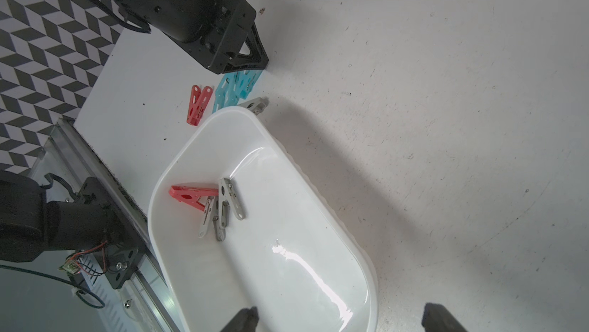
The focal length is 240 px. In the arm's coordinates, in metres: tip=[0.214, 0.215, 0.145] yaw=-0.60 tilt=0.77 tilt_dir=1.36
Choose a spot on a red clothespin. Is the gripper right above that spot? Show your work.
Red clothespin: pixel (187, 194)
Where the gripper would land: (375, 270)
Offset right in the image ≈ -0.206 m
Offset up in the image ≈ 0.070 m
Image right, in the arm's axes = (cos(yaw), sin(yaw)) = (cos(-0.60), sin(-0.60)) = (0.825, -0.565)
Image up, in the arm's axes = (-sin(yaw), cos(yaw)) = (0.565, 0.825)
Move = offset right · image right + offset up · image up = -0.206 · (0.825, -0.565) + 0.070 · (0.565, 0.825) = (-0.130, 0.174) m
Target = tip + move = (0.214, 0.215) + (-0.130, 0.174) = (0.084, 0.389) m
Length of the move = √((-0.130)² + 0.174²) = 0.217 m
Lined up (within 0.02 m)? 0.217 ≥ 0.02, so no
